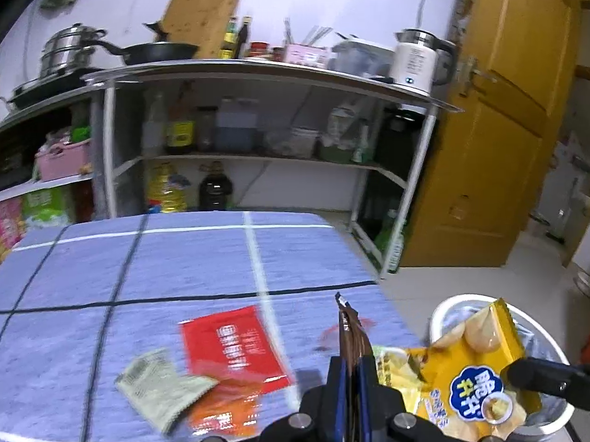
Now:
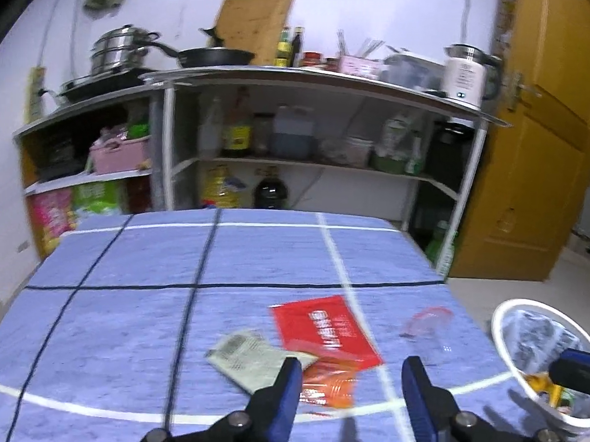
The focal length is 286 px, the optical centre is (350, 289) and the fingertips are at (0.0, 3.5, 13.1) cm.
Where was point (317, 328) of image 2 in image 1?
[224, 347]
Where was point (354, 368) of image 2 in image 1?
[259, 391]
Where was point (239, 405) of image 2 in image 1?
[145, 433]
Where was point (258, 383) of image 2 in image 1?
[156, 413]
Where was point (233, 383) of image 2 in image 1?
[138, 410]
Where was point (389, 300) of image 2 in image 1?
[308, 308]
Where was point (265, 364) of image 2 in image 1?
[163, 392]
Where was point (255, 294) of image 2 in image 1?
[168, 309]
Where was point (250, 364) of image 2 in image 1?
[150, 391]
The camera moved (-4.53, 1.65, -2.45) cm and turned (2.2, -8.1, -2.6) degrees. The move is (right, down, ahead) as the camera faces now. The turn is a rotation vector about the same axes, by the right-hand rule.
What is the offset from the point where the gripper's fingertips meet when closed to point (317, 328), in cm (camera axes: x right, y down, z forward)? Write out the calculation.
In image 1: (224, 347)
Lens distortion: too large to triangulate
Depth ≈ 25.3 cm
Right of the camera = (x − centre x) × depth ÷ focal length = (317 − 350) × 25.3 ÷ 286 = -2.9 cm
Down from the camera = (y − centre y) × depth ÷ focal length = (328 − 289) × 25.3 ÷ 286 = 3.5 cm
Offset = (right, down, depth) − fingertips = (-2.9, 3.5, 25.3) − (0.0, 3.5, 13.1) = (-2.9, 0.0, 12.2) cm
If I closed now, would that point be between the fingertips? no
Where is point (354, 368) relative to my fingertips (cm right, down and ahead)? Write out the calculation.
In image 1: (259, 391)
Lens distortion: too large to triangulate
Depth ≈ 21.8 cm
Right of the camera ≈ 0.4 cm
Down from the camera ≈ 6.2 cm
Offset = (right, down, depth) − fingertips = (0.4, 6.2, 21.8) − (0.0, 3.5, 13.1) = (0.4, 2.7, 8.7) cm
If I closed now, would that point be between the fingertips? no
